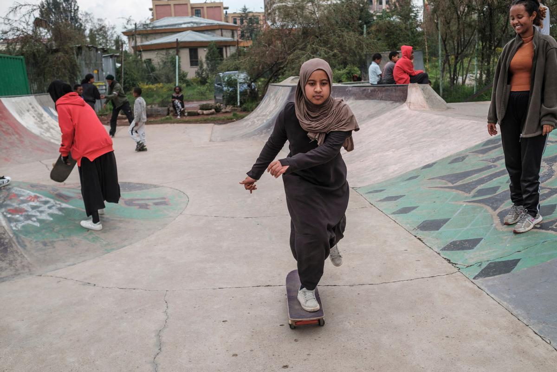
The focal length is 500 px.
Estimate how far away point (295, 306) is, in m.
3.039
